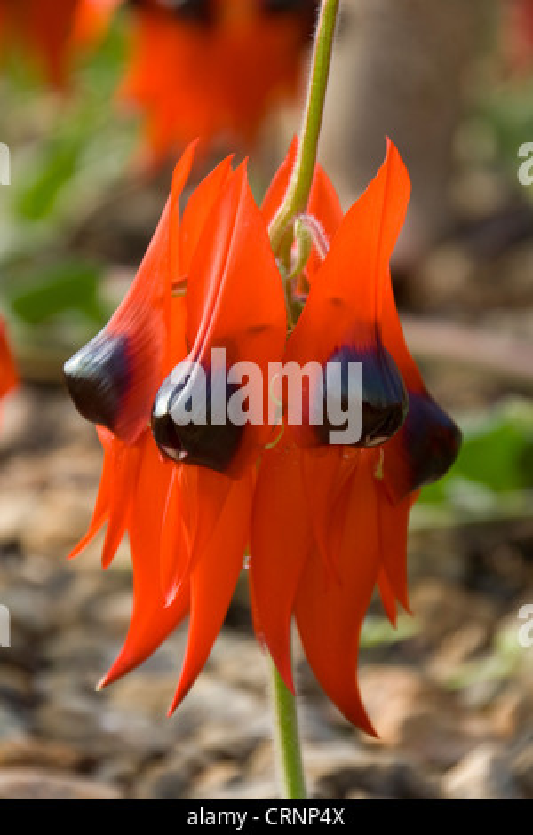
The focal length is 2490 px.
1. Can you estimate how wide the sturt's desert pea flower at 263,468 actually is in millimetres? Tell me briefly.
I'd say 59 mm.
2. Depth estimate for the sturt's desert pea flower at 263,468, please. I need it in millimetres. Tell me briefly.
Around 388 mm.
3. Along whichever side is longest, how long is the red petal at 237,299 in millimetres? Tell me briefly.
45 mm, roughly.
